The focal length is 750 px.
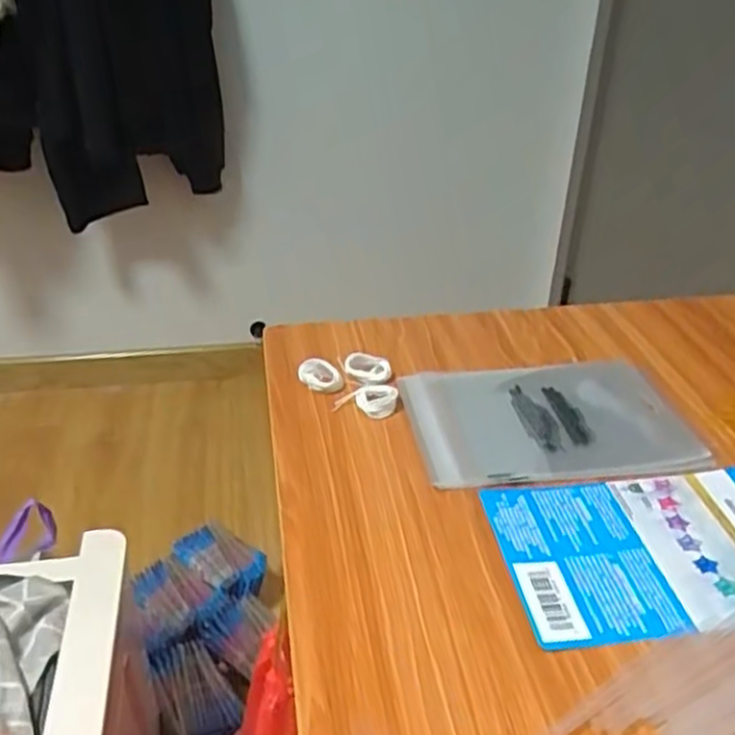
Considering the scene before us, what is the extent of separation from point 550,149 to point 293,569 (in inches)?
56.65

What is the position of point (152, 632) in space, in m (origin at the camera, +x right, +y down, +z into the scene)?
(-0.333, 0.411, 1.158)

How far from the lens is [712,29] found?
1013mm

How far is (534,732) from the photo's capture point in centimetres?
32.9

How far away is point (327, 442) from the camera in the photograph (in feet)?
1.64

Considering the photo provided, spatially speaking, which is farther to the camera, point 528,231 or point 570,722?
point 528,231

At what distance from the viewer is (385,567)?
1.314 ft

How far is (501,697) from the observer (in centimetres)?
34.6

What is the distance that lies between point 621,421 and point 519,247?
140.2cm

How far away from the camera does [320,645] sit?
36.1 centimetres

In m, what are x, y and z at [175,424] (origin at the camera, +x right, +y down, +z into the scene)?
(-0.445, 0.133, 1.732)

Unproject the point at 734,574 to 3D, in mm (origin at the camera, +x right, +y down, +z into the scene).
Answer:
(201, 114, 410)

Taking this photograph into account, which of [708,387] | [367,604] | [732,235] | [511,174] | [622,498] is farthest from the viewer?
[511,174]

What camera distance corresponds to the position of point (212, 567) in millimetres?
1269

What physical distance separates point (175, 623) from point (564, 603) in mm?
919

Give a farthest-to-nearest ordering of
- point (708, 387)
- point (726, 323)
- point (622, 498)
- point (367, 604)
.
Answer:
point (726, 323) → point (708, 387) → point (622, 498) → point (367, 604)

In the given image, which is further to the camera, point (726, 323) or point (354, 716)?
point (726, 323)

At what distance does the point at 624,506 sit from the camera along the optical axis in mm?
454

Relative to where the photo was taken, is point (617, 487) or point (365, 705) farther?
point (617, 487)

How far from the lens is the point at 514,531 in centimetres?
43.0

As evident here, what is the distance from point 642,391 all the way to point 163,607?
896mm

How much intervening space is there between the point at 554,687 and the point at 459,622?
0.174 feet

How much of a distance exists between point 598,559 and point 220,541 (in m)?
0.99
